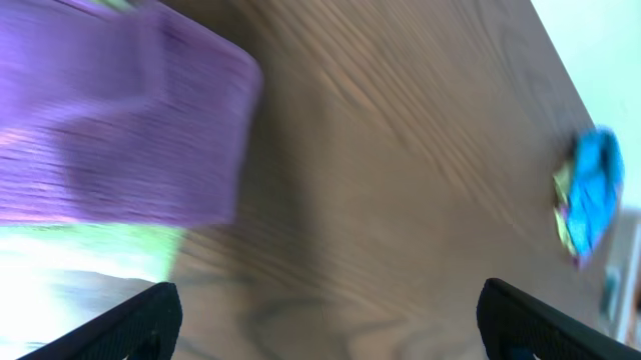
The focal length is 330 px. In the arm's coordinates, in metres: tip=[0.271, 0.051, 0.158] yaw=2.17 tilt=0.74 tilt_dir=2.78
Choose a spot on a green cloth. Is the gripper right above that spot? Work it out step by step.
Green cloth: pixel (127, 251)
Where the gripper would land: (205, 228)
Gap right in the picture: about -0.035 m
Gap up in the picture: about -0.015 m
Picture right, in the arm's axes = (cos(yaw), sin(yaw)) = (cos(2.17), sin(2.17)) = (-0.564, 0.826)
Picture up, in the arm's axes = (-sin(yaw), cos(yaw)) = (-0.826, -0.564)
Move = gap right * picture right + gap up * picture up = -0.035 * (-0.564, 0.826) + (-0.015) * (-0.826, -0.564) = (0.032, -0.020) m
Goal = tip + move = (0.271, 0.051) + (0.032, -0.020) = (0.303, 0.031) m
Distance to move = sqrt(0.032^2 + (-0.020)^2) = 0.038 m
Lined up (within 0.02 m)? 0.038 >= 0.02, so no
